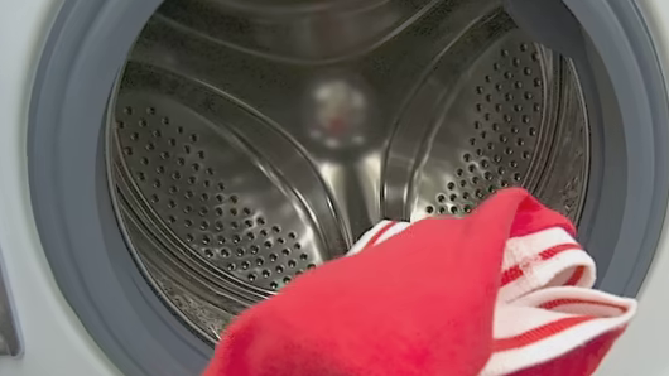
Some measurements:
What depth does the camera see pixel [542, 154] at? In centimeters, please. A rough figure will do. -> 65 cm
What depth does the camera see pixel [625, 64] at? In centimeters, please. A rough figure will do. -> 30 cm
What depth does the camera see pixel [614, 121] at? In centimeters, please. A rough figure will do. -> 32 cm
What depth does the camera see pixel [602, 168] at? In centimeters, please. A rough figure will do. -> 34 cm
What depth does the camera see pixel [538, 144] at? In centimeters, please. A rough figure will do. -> 65 cm
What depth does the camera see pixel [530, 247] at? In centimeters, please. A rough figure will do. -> 12 cm
